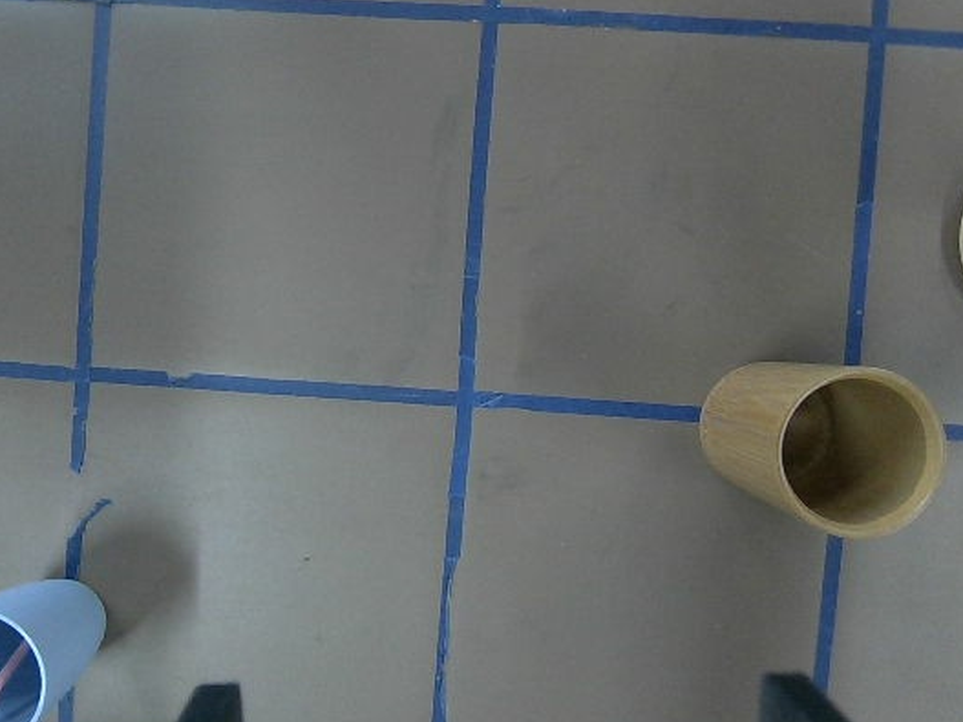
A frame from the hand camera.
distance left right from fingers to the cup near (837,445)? Probably 8.9 in right.
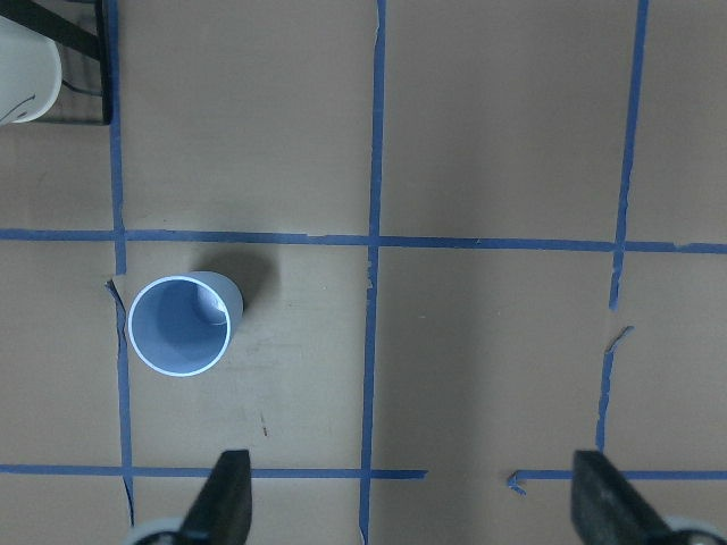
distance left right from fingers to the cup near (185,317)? Probably 7.2 in left.
